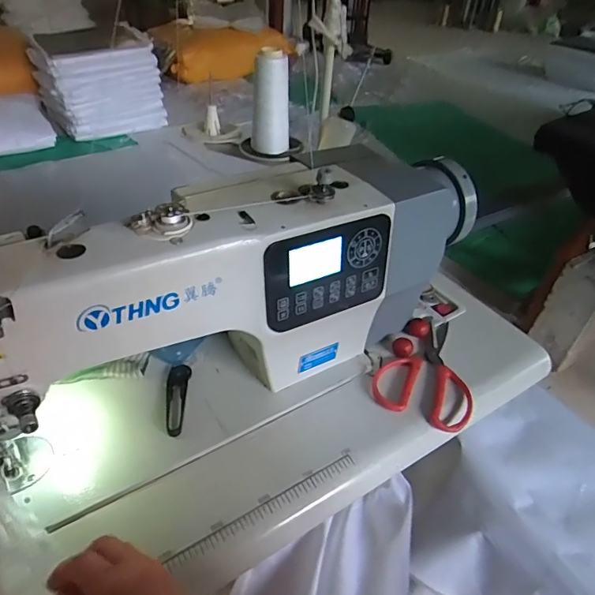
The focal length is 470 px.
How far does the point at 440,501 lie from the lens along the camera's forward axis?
81.6 centimetres

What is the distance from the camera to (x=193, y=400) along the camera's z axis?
552 mm

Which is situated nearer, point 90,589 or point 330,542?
point 90,589

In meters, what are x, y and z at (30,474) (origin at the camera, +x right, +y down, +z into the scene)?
(-0.268, 0.178, 0.471)

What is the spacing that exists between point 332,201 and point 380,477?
29.9cm

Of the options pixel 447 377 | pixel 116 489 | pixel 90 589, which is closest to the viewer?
pixel 90 589

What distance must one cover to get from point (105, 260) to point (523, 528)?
697 mm

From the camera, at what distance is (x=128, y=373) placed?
0.560 meters

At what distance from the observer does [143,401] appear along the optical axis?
1.752 feet

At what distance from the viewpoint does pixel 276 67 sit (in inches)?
31.10

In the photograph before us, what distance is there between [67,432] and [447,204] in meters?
0.504

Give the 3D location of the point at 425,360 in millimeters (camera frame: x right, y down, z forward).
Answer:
(170, 83, 623)

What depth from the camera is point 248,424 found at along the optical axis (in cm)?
53.0

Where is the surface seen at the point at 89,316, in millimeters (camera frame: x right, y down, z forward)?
(-167, 15, 376)

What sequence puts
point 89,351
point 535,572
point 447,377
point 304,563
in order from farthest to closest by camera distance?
point 535,572 > point 447,377 > point 304,563 > point 89,351

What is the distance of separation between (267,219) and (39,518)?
0.351m

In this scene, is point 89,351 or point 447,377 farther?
point 447,377

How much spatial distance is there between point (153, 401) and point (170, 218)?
0.232 metres

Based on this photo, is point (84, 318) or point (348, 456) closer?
point (84, 318)

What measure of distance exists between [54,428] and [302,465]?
273 mm

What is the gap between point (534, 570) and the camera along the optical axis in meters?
0.675

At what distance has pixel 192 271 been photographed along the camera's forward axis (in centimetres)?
40.5

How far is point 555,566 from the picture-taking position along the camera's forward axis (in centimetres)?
66.0
